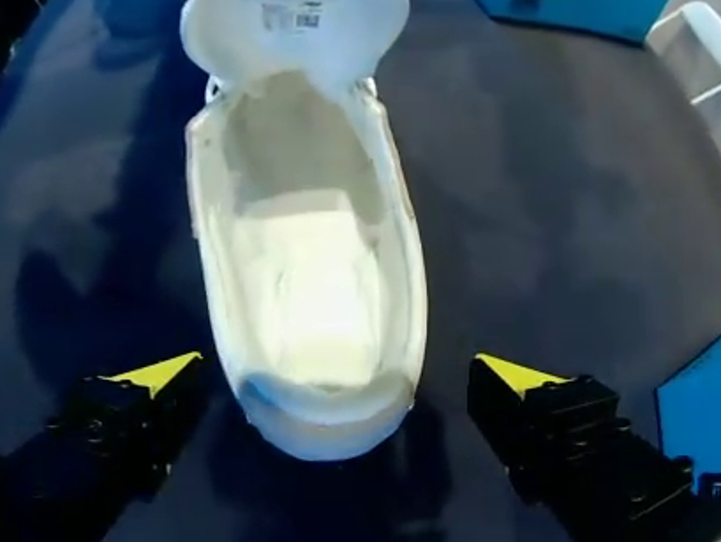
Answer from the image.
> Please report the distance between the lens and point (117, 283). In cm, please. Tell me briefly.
Looks like 21.3 centimeters.
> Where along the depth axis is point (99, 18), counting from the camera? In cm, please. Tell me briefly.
About 30.0 centimeters.
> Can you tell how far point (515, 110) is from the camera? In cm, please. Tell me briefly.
About 28.5 centimeters.
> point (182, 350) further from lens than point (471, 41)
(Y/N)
N.
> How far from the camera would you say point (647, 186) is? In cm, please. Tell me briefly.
27.7 centimeters, roughly.
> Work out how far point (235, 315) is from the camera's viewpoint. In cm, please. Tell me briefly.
12.8 centimeters or so.
